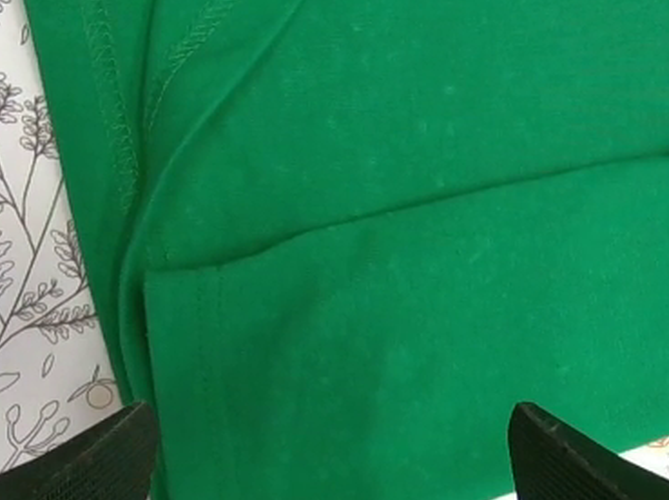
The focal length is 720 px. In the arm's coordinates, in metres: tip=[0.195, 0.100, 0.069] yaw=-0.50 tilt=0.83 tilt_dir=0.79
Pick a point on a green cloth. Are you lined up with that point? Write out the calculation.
Green cloth: at (426, 156)
Spot straight below the gripper: (275, 379)
Gap right in the picture ≈ 0.046 m
Gap up in the picture ≈ 0.064 m
Picture right, in the arm's axes = (cos(yaw), sin(yaw)) = (cos(-0.50), sin(-0.50)) = (0.878, -0.479)
Picture up, in the arm's axes = (-sin(yaw), cos(yaw)) = (0.479, 0.878)
Move = gap right · picture right + gap up · picture up = 0.046 · (0.878, -0.479) + 0.064 · (0.479, 0.878) = (0.071, 0.034) m
Goal = tip + move = (0.195, 0.100) + (0.071, 0.034) = (0.266, 0.134) m
Distance to move = √(0.071² + 0.034²) = 0.079 m
Lined up (within 0.02 m)? 0.079 ≥ 0.02, so no
